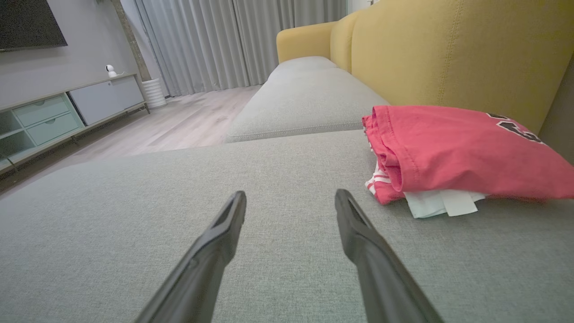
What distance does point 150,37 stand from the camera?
3400 millimetres

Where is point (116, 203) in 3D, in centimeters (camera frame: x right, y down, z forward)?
(-25.3, 3.6, 32.2)

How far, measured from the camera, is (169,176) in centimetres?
36.7

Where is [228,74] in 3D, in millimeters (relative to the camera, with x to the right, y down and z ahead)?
(-965, -1738, 3632)

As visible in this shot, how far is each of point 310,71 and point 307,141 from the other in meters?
1.109

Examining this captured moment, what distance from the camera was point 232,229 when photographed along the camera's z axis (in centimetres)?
8.4

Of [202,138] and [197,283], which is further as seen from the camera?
[202,138]

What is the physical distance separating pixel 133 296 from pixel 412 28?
2.686ft

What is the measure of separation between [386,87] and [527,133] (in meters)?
0.653

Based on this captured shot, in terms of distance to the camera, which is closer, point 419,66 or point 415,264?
point 415,264

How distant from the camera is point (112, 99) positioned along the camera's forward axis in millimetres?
2294

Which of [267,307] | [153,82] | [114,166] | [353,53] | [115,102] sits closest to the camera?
[267,307]

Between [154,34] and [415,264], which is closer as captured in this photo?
[415,264]

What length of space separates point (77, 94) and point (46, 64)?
1.541 ft

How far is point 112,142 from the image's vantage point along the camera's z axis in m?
1.994

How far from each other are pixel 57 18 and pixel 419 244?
11.382 ft

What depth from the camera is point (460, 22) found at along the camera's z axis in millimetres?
445

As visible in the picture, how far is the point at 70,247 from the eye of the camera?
0.852 ft

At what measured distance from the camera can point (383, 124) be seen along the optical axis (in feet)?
0.953

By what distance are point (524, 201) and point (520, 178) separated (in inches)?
1.91

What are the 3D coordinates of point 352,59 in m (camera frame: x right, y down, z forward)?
(0.424, -0.772, 1.415)

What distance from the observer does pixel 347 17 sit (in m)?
1.658

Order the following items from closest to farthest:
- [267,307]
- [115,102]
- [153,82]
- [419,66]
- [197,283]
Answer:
[197,283], [267,307], [419,66], [115,102], [153,82]
